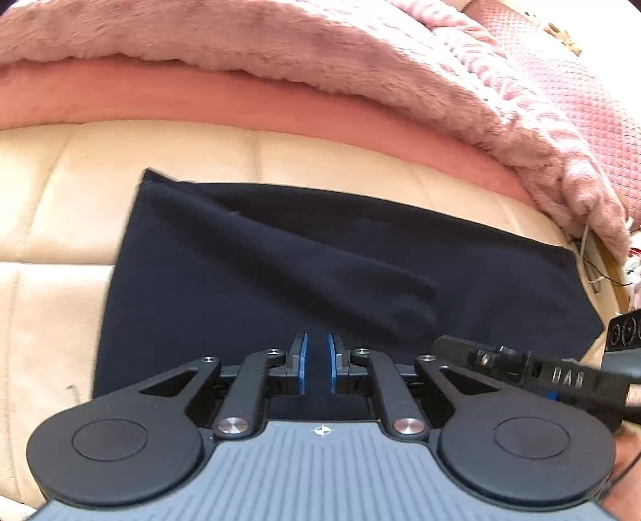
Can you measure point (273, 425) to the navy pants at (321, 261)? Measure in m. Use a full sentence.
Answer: The 3D distance between point (273, 425) and the navy pants at (321, 261) comes to 0.158m.
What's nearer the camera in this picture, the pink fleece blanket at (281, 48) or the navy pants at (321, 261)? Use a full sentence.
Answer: For the pink fleece blanket at (281, 48) versus the navy pants at (321, 261), closer to the camera is the navy pants.
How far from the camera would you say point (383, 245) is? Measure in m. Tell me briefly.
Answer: In this image, the depth of point (383, 245) is roughly 0.251m.
